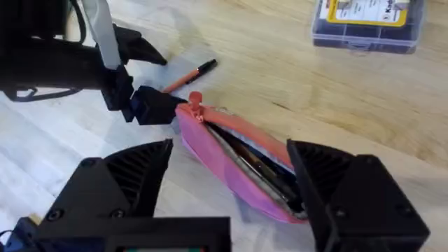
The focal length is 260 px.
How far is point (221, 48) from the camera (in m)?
0.445
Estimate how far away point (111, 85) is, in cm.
34.1
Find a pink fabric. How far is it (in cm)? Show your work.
Location: (201, 143)
Endpoints: (178, 120), (282, 221)
Span in the image = sqrt((282 - 178)^2 + (221 - 120)^2) = 145 px
Physical span ≈ 18.4 cm
Depth = focal length * physical span / span in the image = 260 * 18.4 / 145 = 33.0 cm
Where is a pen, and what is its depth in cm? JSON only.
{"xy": [208, 65], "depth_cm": 43.7}
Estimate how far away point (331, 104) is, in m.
0.367
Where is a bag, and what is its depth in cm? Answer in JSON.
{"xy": [221, 137], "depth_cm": 32.1}
